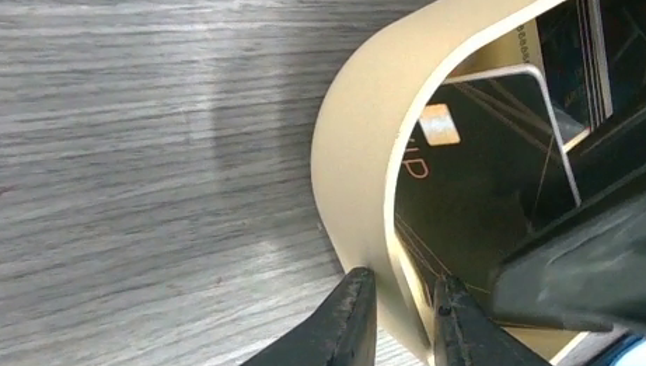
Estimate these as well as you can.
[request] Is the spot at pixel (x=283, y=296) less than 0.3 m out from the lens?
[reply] yes
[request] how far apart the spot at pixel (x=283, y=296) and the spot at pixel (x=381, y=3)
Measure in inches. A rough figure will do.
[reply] about 3 in
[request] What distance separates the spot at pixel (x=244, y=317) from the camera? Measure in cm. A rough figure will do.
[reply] about 17 cm
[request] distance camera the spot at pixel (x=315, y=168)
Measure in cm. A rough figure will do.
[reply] about 16 cm
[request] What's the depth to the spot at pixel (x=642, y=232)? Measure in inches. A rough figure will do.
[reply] about 5 in
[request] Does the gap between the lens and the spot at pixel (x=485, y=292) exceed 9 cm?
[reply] yes
